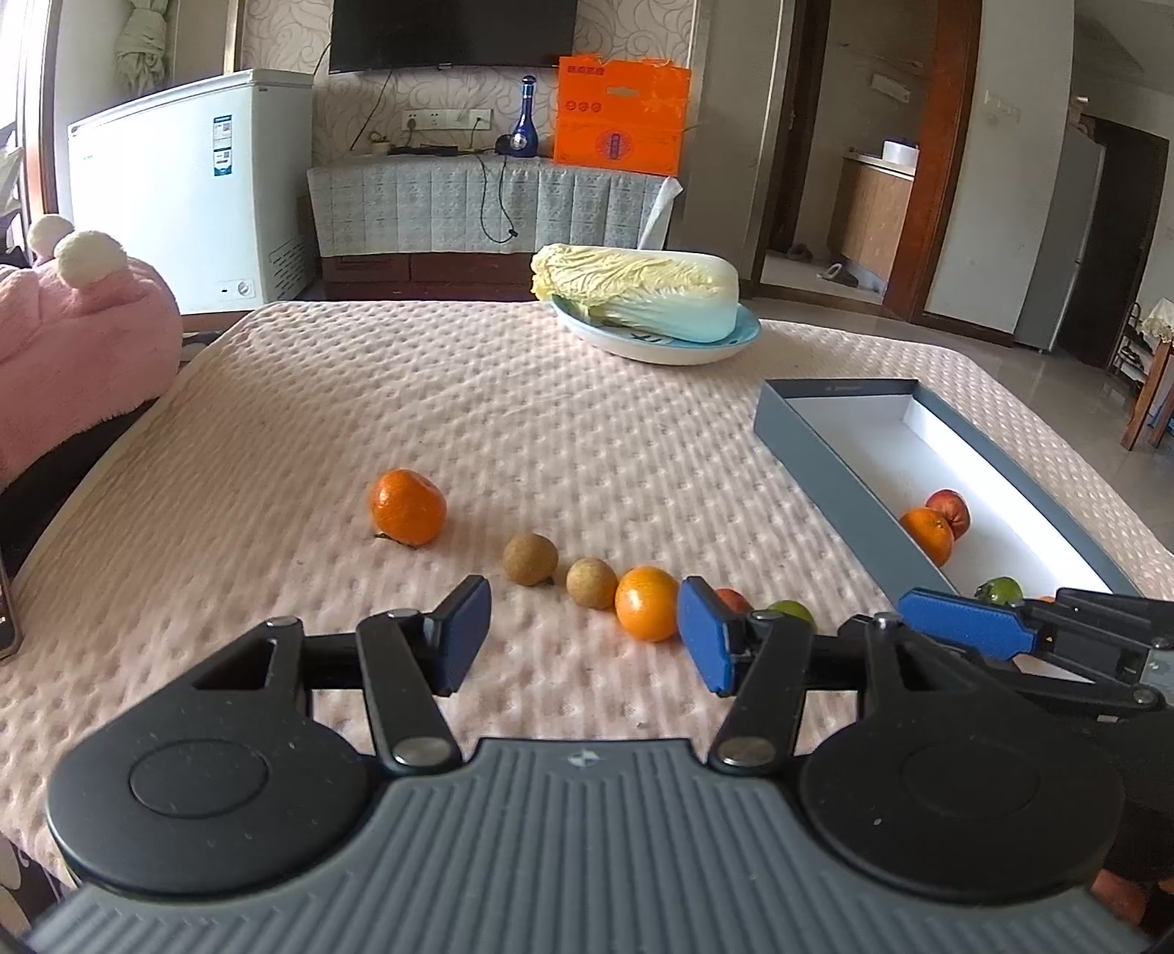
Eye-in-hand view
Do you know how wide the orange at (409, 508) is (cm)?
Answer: 4.0 cm.
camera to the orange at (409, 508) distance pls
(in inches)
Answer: 10.1 in.
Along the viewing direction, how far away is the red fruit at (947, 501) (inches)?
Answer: 11.4 in.
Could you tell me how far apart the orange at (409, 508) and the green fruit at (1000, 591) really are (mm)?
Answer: 322 mm.
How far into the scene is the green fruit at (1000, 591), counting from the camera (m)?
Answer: 0.236 m.
